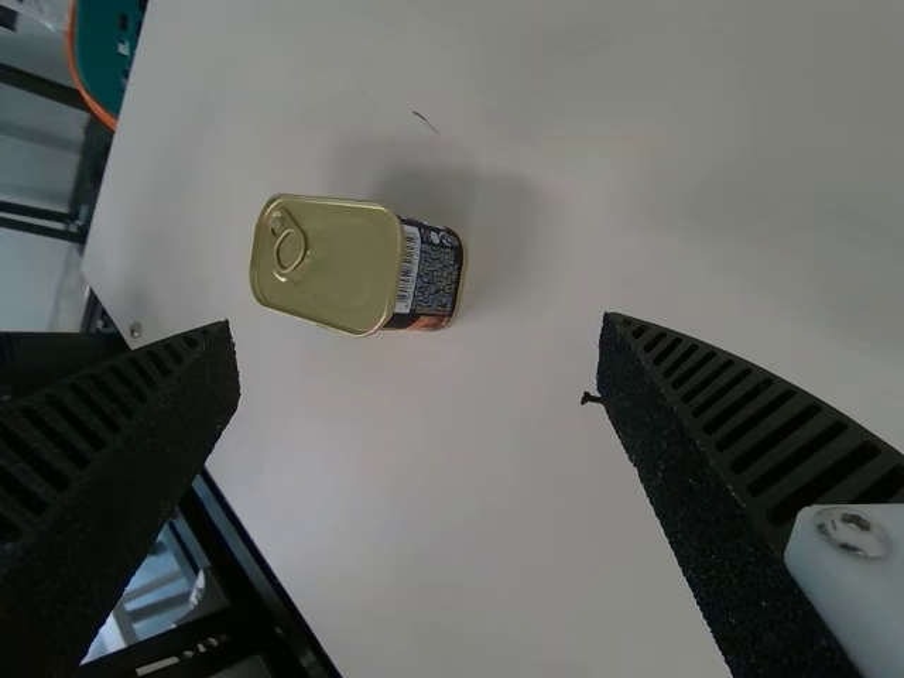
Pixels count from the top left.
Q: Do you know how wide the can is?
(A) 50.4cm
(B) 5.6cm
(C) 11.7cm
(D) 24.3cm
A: (B)
